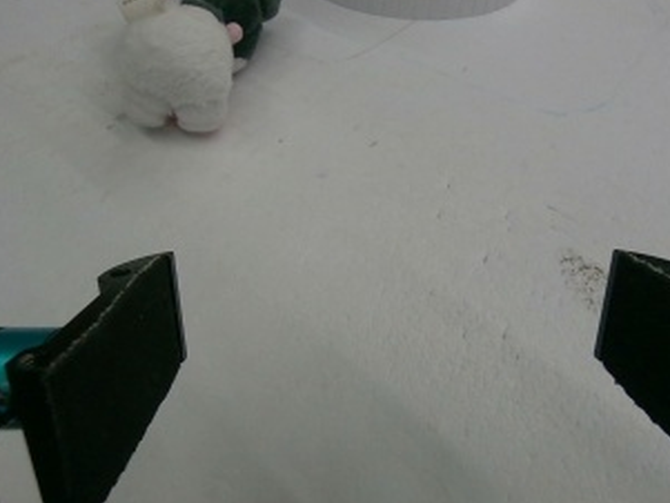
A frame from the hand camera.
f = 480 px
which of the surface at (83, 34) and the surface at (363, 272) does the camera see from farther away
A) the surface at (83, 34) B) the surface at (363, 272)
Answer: A)
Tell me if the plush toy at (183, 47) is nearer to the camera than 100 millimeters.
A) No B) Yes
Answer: A)
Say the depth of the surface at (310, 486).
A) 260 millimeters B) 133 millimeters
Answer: B)
